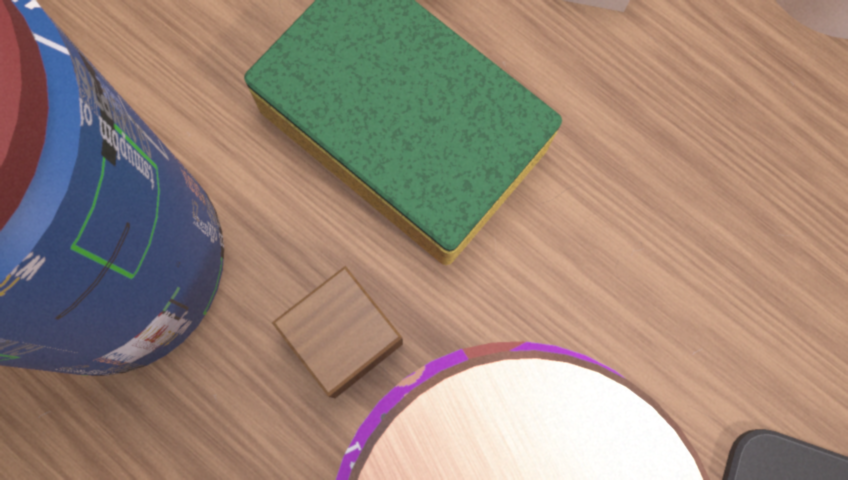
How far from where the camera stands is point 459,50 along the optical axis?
27.3 cm

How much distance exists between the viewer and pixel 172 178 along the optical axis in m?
0.226

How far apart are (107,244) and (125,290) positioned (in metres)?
0.025

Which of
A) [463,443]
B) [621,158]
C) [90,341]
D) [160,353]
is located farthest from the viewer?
[621,158]

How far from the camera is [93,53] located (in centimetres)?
30.4

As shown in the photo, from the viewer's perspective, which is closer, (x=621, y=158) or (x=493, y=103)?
(x=493, y=103)

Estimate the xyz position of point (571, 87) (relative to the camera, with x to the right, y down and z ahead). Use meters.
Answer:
(0.054, -0.056, 0.305)

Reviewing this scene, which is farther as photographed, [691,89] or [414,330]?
[691,89]

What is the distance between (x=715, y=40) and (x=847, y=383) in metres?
0.132

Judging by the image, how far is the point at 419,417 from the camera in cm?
16.8

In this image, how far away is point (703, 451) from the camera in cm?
27.9

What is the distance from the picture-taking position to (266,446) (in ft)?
0.907

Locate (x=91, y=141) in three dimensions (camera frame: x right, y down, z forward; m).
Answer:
(-0.066, -0.020, 0.164)

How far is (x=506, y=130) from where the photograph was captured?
0.879 feet

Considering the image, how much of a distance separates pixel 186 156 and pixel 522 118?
4.76 inches

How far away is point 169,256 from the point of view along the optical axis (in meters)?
0.223

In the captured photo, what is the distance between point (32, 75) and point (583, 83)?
206 millimetres
